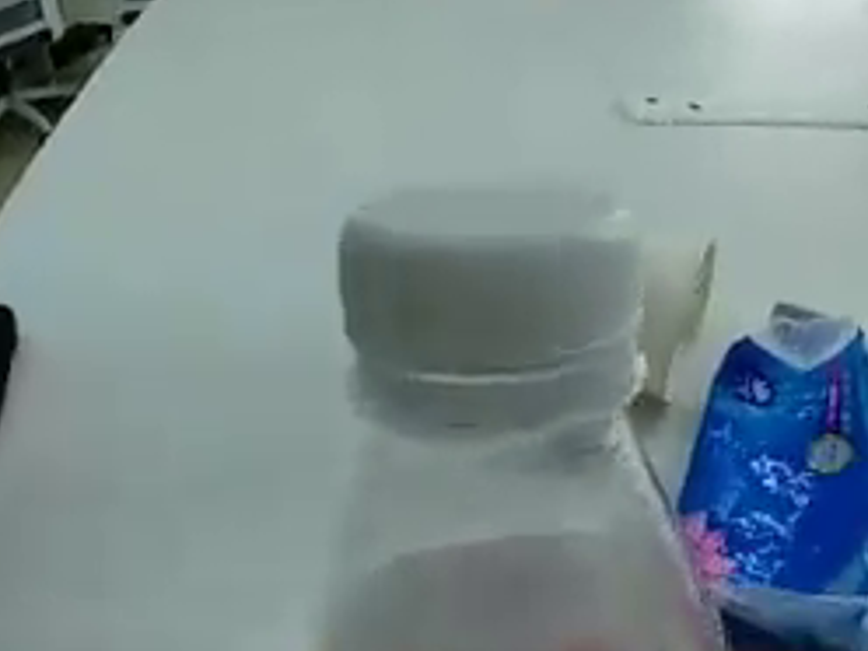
> Quick check: how far is the bottle at pixel (523, 638) from the white cap at pixel (470, 281)?
a: 2 centimeters b: 13 centimeters c: 4 centimeters d: 7 centimeters
c
> Give me the width of the white cap, please. (Unit: cm) No need to be exact.
2 centimeters
> length the white cap please
(Unit: cm) No need to be exact.
3 centimeters
